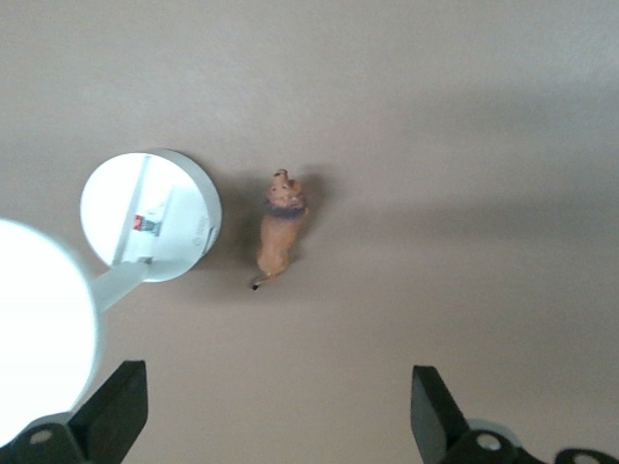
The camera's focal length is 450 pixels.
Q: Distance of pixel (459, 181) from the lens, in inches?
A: 15.3 in.
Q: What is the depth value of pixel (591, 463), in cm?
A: 9.5 cm.
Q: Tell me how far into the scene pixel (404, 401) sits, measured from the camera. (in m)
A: 0.452 m.
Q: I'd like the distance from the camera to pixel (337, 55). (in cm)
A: 37.1 cm.
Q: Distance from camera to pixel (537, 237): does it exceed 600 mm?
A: No.
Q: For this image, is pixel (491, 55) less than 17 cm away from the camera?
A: No.
